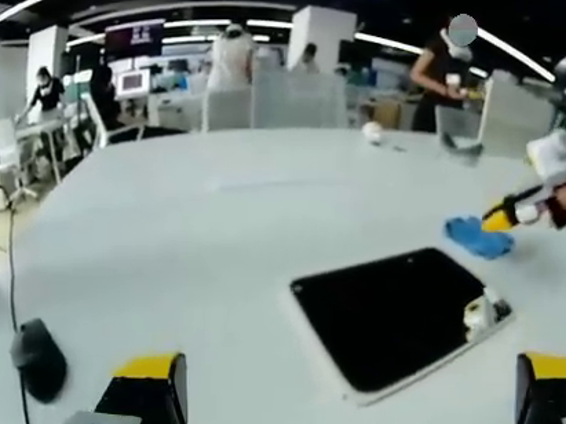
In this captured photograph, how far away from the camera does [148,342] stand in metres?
0.244

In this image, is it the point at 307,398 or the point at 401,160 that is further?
the point at 401,160

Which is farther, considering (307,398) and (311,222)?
(311,222)

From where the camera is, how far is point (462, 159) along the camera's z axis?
930 millimetres

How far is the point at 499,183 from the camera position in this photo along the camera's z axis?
0.708 meters

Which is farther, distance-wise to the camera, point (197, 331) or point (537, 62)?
point (537, 62)

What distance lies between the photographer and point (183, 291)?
0.312 metres

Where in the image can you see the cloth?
(477, 236)

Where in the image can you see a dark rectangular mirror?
[394,315]

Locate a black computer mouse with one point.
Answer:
(40,358)

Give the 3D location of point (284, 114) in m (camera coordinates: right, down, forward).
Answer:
(-0.005, -0.414, 1.212)

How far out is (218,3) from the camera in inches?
172.72

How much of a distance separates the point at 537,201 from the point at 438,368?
290 mm

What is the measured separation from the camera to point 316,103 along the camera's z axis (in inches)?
48.85

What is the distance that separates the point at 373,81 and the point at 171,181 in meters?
5.277

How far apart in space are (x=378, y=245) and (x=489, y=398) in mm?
261

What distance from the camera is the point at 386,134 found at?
4.018 ft

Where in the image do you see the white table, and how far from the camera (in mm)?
(205, 236), 417 mm

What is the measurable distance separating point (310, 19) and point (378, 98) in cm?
230.6

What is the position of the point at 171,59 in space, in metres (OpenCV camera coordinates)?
(-2.376, -3.007, 5.031)

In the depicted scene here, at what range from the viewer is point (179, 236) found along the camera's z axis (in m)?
0.417
